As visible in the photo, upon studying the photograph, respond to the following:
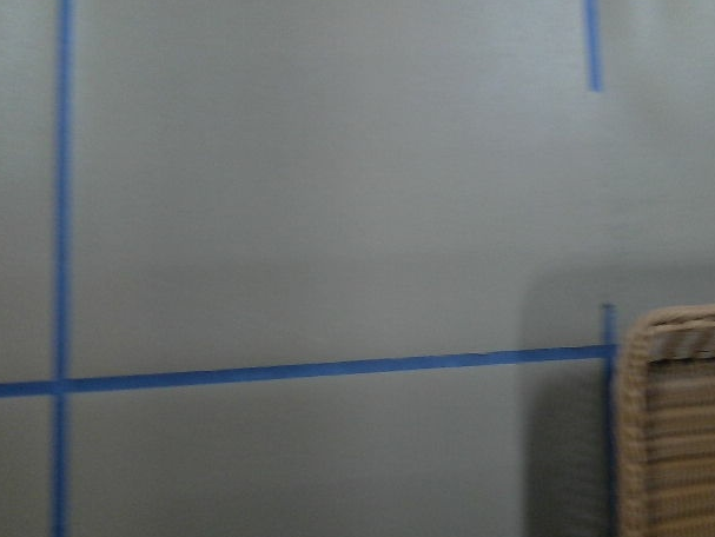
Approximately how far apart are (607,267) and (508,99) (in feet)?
0.498

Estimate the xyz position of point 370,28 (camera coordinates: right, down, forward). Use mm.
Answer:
(10, -183, 420)

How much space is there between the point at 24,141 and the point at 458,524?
412 mm

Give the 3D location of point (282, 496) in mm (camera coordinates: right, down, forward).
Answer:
(-53, 162, 387)

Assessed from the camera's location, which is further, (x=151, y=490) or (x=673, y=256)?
(x=673, y=256)

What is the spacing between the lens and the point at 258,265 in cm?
39.8

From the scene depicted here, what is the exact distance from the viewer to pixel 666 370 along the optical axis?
40.6cm

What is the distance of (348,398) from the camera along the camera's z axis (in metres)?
0.396

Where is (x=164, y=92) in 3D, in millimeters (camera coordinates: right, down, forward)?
(-140, -128, 401)

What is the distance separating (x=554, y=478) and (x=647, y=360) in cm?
11.1

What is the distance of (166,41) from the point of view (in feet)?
1.325

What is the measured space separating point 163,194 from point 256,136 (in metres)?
0.079

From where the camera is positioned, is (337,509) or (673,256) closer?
(337,509)

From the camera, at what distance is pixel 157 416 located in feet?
1.256

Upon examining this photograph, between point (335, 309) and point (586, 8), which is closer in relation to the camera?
point (335, 309)

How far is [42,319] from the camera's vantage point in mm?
380

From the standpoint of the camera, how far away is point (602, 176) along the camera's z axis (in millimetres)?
429

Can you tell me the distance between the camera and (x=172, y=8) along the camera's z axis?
0.406m

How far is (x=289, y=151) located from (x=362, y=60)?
9.0 centimetres

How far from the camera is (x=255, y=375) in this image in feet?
1.287

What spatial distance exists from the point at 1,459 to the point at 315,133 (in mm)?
313
